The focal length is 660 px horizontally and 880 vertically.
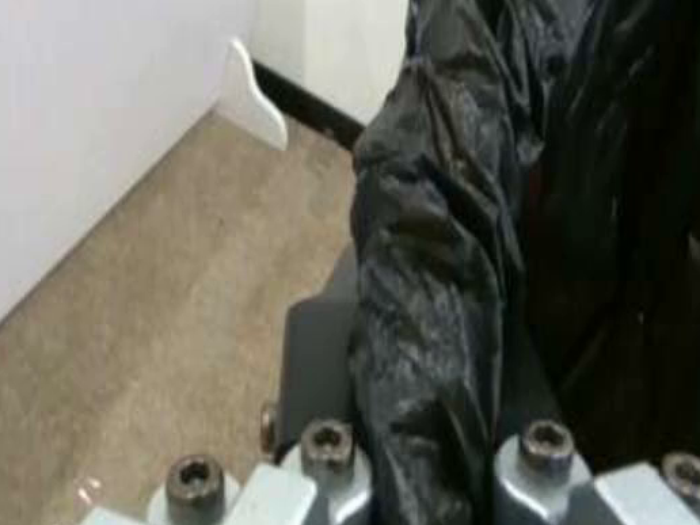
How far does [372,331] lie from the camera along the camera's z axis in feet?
0.332

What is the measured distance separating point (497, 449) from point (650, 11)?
4.31 inches

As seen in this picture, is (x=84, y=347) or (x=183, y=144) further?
(x=183, y=144)

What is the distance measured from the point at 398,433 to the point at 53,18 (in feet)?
1.993

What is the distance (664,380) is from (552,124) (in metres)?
0.096

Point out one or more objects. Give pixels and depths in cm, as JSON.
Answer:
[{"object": "black bag", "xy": [658, 143], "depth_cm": 18.8}]

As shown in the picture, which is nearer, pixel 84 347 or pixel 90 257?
pixel 84 347

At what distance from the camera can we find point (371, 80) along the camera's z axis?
3.977ft

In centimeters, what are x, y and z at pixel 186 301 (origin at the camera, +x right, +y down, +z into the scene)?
(-20.6, 3.8, 84.1)

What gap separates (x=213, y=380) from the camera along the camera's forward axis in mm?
776

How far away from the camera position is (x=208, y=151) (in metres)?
1.077

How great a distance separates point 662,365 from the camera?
0.684 ft

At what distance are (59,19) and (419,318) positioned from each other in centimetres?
60.6

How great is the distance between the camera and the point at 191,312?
835mm

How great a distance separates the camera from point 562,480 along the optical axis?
90 millimetres

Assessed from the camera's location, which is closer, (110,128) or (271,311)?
(110,128)

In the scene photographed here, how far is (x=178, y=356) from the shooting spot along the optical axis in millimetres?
780

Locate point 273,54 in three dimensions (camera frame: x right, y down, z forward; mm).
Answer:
(-140, -287, 1239)
